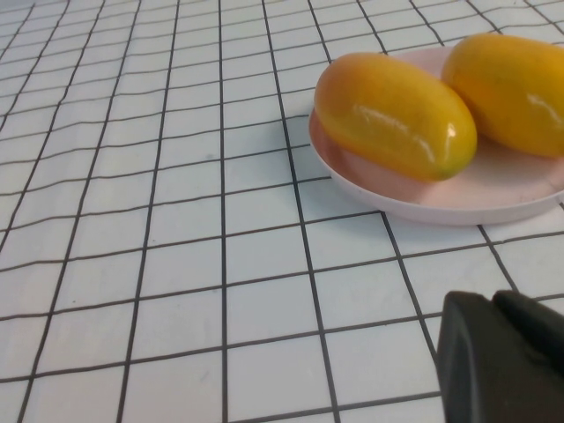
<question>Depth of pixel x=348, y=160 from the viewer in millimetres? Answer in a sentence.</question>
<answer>Judging by eye, pixel x=348, y=160 is 343 mm from the camera.</answer>
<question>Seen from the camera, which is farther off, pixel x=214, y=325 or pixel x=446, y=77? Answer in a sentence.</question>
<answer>Comparing pixel x=214, y=325 with pixel x=446, y=77, the object at greater depth is pixel x=446, y=77.</answer>
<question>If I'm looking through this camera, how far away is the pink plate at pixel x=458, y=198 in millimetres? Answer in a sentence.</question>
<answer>The estimated depth of the pink plate at pixel x=458, y=198 from the camera is 305 mm.</answer>
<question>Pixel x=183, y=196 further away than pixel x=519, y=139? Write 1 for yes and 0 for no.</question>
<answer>1</answer>
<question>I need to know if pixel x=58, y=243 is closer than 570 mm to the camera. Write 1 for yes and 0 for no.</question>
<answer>1</answer>
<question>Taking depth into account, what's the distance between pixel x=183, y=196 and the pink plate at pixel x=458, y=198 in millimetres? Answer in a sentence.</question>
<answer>Going straight from pixel x=183, y=196 to the pink plate at pixel x=458, y=198 covers 171 mm.</answer>
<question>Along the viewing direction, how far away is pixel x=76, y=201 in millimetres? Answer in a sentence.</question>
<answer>In this image, the depth of pixel x=76, y=201 is roughly 366 mm.</answer>
